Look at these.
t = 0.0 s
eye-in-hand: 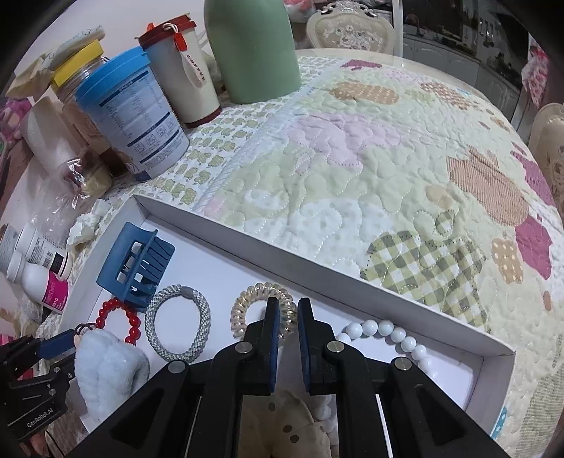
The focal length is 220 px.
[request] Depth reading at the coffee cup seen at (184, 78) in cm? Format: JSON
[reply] {"result_cm": 20.2}
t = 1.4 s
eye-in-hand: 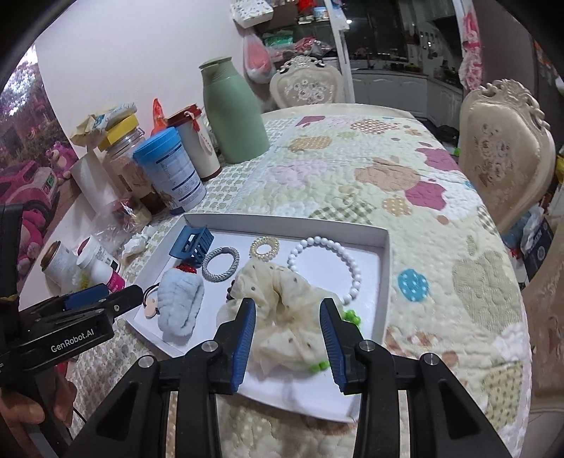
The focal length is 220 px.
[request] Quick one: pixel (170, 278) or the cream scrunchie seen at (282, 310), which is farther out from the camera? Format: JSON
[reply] {"result": "pixel (170, 278)"}
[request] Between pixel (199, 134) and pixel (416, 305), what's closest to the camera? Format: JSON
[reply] {"result": "pixel (416, 305)"}
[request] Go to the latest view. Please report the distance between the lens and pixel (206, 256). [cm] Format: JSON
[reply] {"result_cm": 30.7}
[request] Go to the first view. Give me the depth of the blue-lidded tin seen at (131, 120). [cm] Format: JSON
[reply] {"result_cm": 16.7}
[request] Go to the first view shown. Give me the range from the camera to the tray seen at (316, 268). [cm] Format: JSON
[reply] {"result_cm": 11.3}
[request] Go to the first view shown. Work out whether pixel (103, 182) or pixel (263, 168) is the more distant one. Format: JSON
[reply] {"result": "pixel (103, 182)"}
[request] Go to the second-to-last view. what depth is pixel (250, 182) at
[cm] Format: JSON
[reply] {"result_cm": 19.4}
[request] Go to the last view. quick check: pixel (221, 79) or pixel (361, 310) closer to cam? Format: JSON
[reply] {"result": "pixel (361, 310)"}
